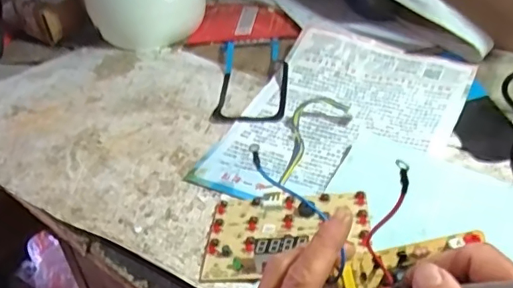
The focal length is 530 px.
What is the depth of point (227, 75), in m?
0.609
